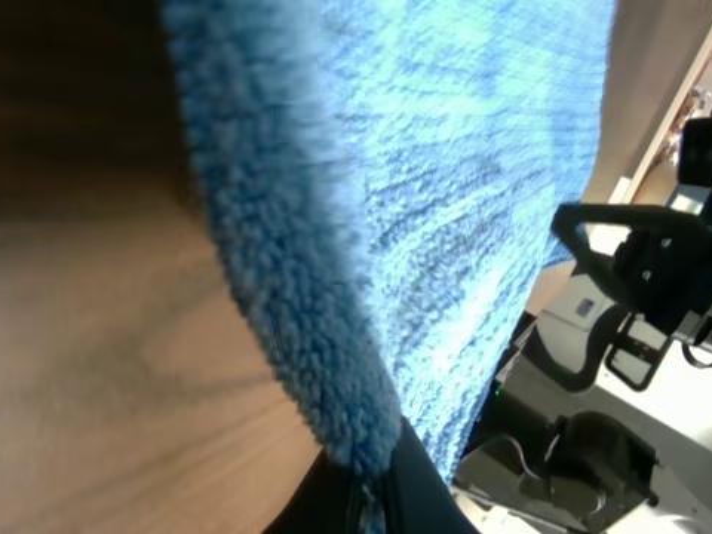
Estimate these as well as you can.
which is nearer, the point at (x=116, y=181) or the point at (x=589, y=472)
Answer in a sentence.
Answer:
Pretty sure it's the point at (x=116, y=181).
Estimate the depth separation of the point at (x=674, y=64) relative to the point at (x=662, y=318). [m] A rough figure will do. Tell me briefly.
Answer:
0.43 m behind.
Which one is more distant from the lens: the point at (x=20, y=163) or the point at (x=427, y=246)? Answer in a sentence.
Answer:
My answer is the point at (x=427, y=246).
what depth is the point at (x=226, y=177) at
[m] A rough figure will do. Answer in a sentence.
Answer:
The point at (x=226, y=177) sits about 0.10 m away.
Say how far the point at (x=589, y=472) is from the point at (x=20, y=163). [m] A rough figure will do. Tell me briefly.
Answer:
Somewhere around 0.42 m.
